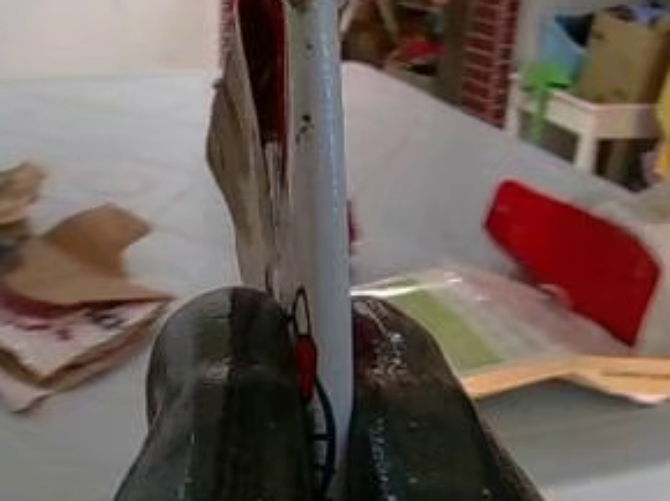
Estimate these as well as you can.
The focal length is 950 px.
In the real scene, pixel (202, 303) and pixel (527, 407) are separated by 340 mm, point to point.
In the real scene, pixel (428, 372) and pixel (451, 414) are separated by 5 mm, point to point.
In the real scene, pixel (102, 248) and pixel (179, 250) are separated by 52 mm, point to point.
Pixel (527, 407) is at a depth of 407 mm.
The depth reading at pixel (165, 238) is 563 mm.
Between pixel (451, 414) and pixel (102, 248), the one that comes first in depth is pixel (451, 414).
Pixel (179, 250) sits 545 mm from the camera.
